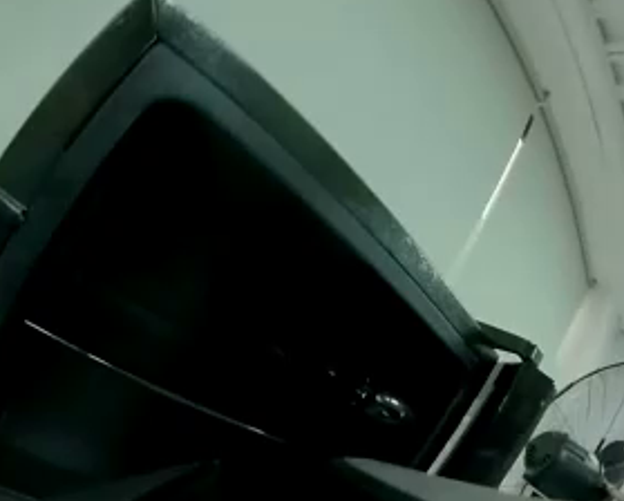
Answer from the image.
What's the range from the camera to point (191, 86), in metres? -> Roughly 0.13 metres.
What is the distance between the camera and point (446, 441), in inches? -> Looks like 10 inches.
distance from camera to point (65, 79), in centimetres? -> Roughly 10 centimetres from the viewpoint.
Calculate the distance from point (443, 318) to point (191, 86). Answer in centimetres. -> Somewhere around 21 centimetres.
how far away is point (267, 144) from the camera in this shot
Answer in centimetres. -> It's roughly 15 centimetres from the lens.
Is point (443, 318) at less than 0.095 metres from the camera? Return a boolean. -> false
